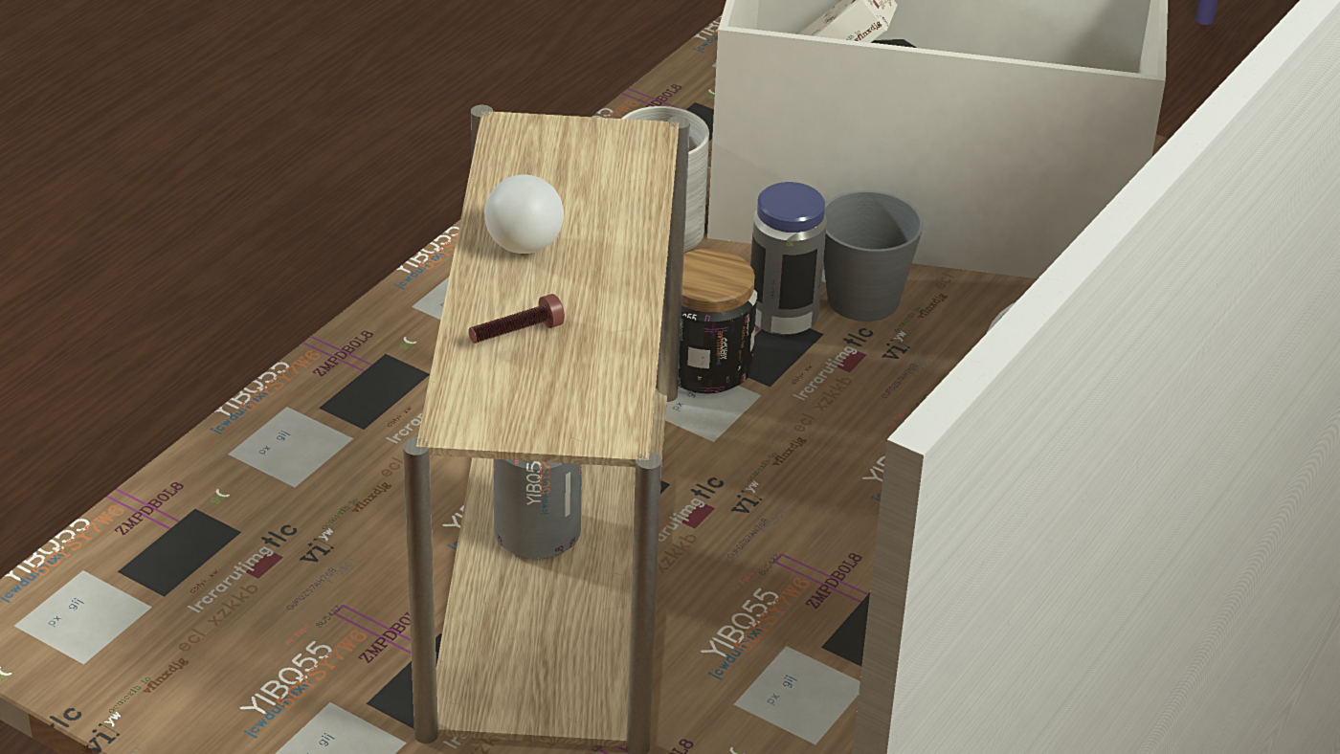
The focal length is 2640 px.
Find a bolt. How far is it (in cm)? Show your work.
Position in the image: (522, 320)
Edges: (470, 338), (562, 307)
Span in pixels = sqrt((562 - 470)**2 + (338 - 307)**2) = 97 px
Actual span ~ 6.8 cm
Depth = focal length * actual span / span in pixels = 2640 * 6.8 / 97 = 185.1 cm
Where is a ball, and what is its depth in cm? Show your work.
Position in the image: (524, 213)
Edges: (484, 213), (563, 213)
Span in pixels = 563 - 484 = 79 px
Actual span ~ 5.6 cm
Depth = focal length * actual span / span in pixels = 2640 * 5.6 / 79 = 187.1 cm
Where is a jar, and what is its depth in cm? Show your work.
Position in the image: (716, 321)
Edges: (715, 392), (721, 250)
Span in pixels = sqrt((721 - 715)**2 + (392 - 250)**2) = 142 px
Actual span ~ 11.9 cm
Depth = focal length * actual span / span in pixels = 2640 * 11.9 / 142 = 221.2 cm
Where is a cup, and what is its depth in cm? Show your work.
Position in the image: (869, 253)
Edges: (870, 321), (875, 191)
Span in pixels = sqrt((875 - 870)**2 + (321 - 191)**2) = 130 px
Actual span ~ 11.5 cm
Depth = focal length * actual span / span in pixels = 2640 * 11.5 / 130 = 233.5 cm
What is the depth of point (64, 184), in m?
3.627
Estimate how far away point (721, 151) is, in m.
2.330
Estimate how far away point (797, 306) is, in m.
2.258
